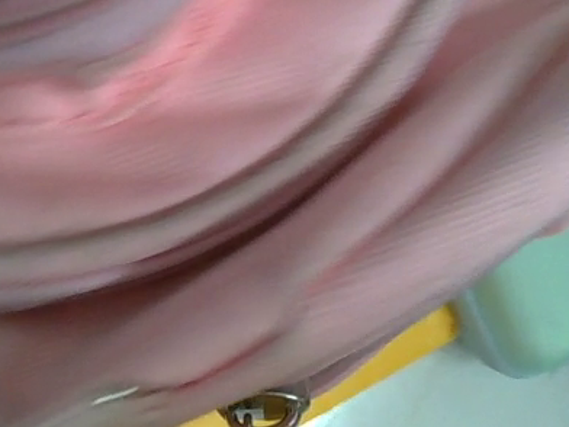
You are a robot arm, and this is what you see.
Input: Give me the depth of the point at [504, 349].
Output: 21.1 centimetres
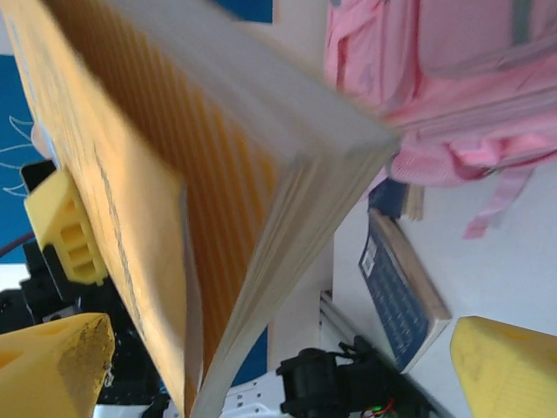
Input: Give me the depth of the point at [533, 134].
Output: 21.6 centimetres
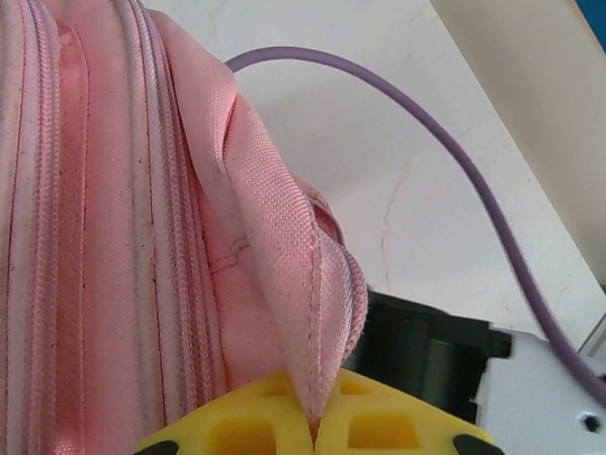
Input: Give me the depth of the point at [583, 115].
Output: 57.5 centimetres
